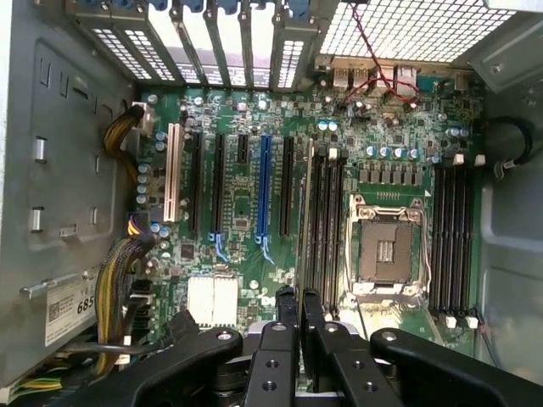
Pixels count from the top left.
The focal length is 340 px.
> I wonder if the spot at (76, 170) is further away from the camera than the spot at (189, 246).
No
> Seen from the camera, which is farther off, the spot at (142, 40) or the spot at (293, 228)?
The spot at (293, 228)
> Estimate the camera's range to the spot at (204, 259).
30.7 cm
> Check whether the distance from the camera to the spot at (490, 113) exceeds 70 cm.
No
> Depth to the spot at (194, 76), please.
28.6 cm
